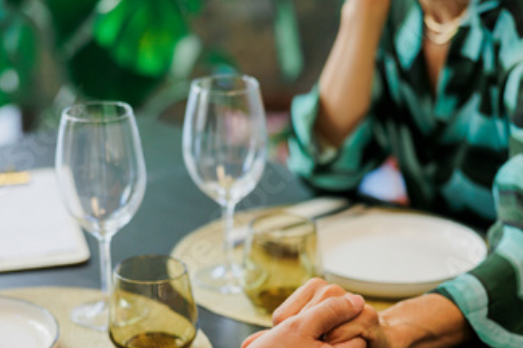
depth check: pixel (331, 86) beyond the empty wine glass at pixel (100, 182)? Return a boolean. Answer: true
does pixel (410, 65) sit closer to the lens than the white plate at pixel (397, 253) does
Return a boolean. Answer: false
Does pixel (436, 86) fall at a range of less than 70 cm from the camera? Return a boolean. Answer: false
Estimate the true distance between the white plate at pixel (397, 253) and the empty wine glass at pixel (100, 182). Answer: I'd say 370 mm.
